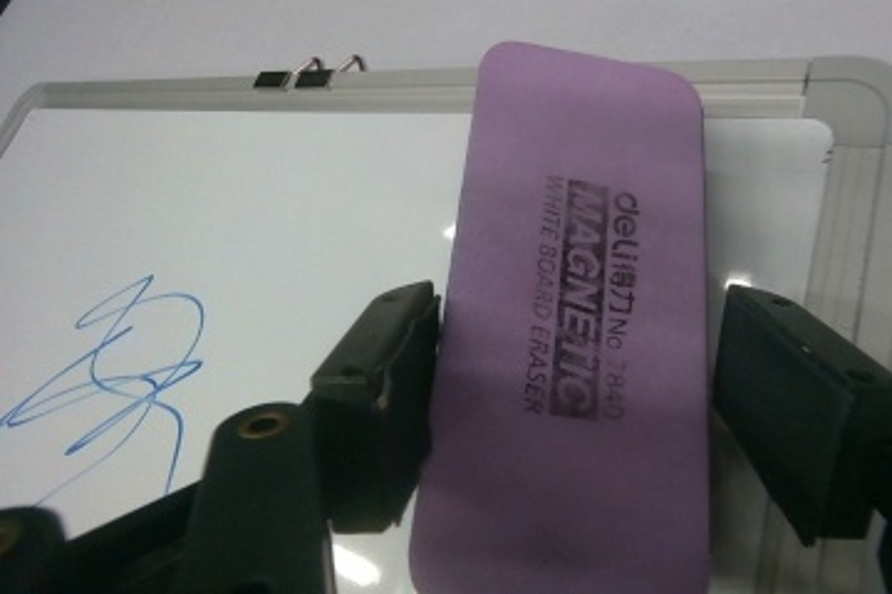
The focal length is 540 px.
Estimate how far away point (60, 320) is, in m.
0.23
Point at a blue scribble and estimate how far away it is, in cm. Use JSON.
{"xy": [85, 382], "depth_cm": 20.8}
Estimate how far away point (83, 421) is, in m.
0.20
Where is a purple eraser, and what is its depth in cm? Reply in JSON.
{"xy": [563, 498], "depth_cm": 8.4}
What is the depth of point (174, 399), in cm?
18.5
